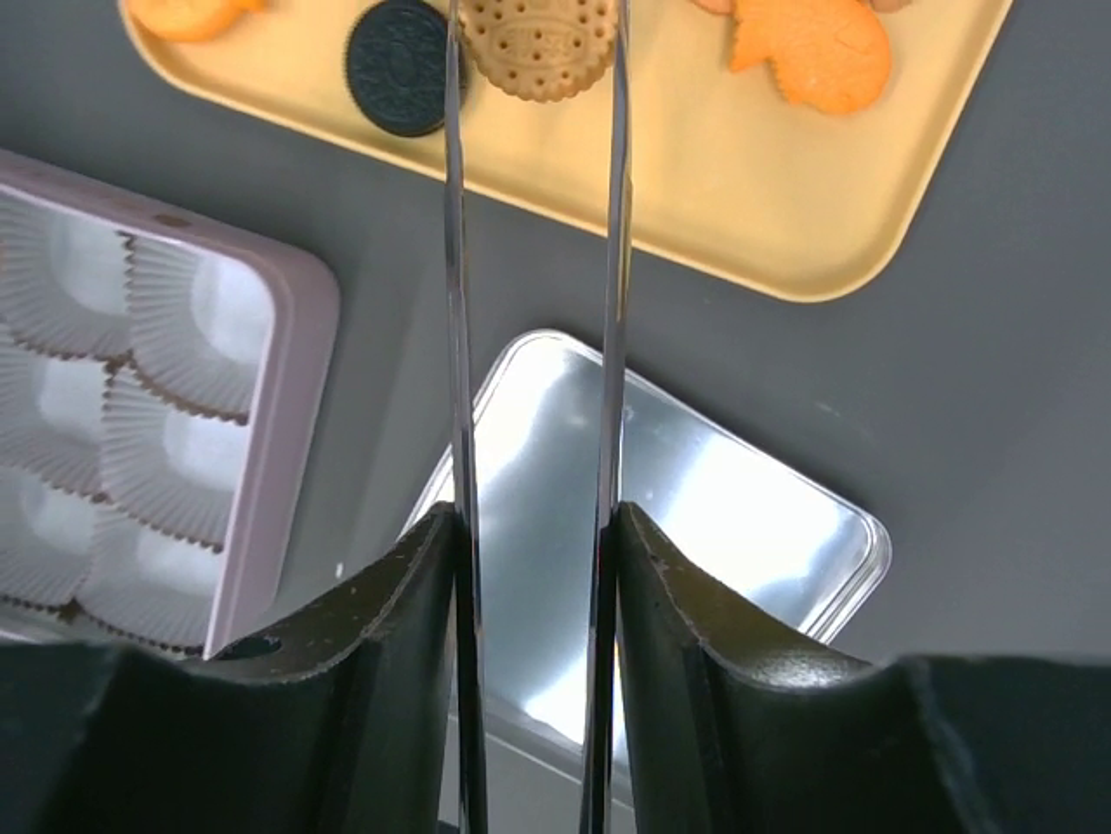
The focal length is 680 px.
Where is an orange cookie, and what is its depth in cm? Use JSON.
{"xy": [542, 51], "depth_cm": 20.0}
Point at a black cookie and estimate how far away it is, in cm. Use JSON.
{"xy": [400, 42], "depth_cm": 24.8}
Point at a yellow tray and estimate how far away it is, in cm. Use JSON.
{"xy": [769, 195], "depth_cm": 26.0}
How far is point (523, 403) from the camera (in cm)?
29.1
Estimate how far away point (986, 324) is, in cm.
26.7
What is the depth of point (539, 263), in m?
0.277
